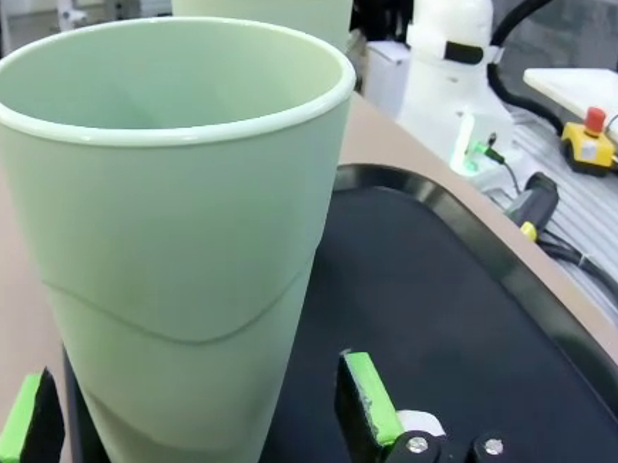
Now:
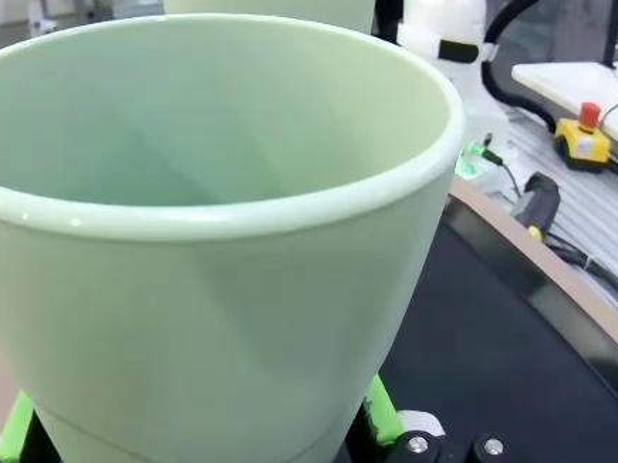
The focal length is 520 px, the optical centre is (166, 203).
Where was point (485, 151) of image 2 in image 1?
[488, 149]
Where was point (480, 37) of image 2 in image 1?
[486, 40]
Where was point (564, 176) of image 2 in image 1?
[567, 178]
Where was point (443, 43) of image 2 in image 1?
[449, 44]
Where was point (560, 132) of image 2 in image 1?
[566, 136]
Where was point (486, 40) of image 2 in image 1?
[492, 43]
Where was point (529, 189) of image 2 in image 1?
[528, 188]
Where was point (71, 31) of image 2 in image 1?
[92, 28]
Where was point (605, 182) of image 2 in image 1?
[608, 185]
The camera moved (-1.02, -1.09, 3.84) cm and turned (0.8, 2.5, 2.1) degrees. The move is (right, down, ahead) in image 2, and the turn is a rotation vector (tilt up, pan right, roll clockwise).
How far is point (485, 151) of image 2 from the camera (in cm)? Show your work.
In image 1: (488, 149)
Lens distortion: too large to triangulate
Depth by eye ≈ 57.5 cm
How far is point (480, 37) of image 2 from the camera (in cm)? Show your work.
In image 1: (486, 40)
Lens distortion: too large to triangulate
Depth by eye ≈ 52.9 cm
